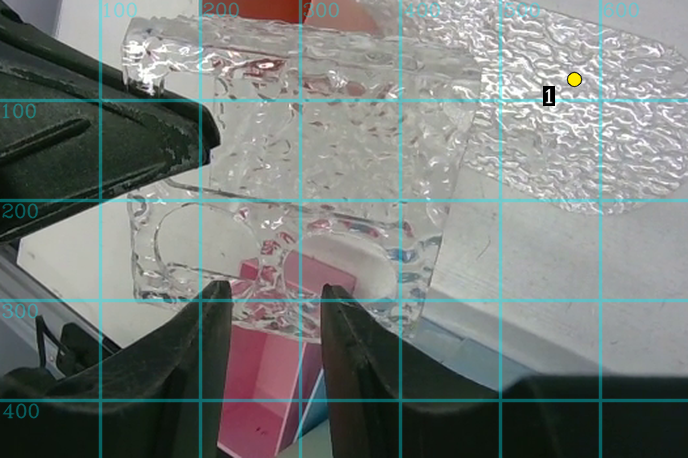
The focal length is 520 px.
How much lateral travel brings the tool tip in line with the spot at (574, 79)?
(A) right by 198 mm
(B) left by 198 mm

(A)

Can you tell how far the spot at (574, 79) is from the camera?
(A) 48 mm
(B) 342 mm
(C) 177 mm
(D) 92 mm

(B)

